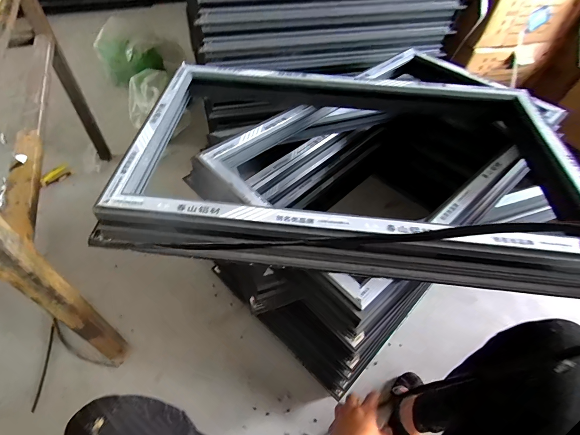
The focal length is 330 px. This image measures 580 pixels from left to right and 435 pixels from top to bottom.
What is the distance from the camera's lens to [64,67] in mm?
1114

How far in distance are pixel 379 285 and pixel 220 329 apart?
2.114 feet

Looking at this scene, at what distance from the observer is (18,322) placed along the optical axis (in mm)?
960

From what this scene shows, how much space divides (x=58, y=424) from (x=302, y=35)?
1396 mm

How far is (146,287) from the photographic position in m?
1.058

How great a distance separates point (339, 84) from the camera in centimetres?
80.2

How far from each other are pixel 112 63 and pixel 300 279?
1750mm

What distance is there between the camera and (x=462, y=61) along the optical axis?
1.341 metres

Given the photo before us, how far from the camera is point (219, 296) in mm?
1088

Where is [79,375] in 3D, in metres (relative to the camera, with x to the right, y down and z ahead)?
(-0.611, 0.457, 0.912)

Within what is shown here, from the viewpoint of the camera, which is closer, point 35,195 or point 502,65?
point 35,195

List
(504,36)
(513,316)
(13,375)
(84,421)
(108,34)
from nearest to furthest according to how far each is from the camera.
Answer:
(84,421)
(13,375)
(513,316)
(504,36)
(108,34)

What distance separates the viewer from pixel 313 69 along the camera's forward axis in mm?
1253

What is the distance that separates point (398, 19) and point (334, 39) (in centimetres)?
24.1

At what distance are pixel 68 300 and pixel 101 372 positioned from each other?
385 mm

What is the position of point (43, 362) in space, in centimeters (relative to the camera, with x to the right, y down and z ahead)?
(-72.9, 42.8, 92.4)

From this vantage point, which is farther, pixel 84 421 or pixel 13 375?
pixel 13 375

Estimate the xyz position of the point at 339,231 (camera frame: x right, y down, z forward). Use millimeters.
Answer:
(77, 22, 523)

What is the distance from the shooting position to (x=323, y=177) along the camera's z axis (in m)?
1.201

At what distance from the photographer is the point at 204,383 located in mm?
931

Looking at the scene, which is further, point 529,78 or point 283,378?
point 529,78

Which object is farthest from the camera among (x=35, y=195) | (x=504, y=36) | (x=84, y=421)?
(x=504, y=36)

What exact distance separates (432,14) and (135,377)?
1.524 m
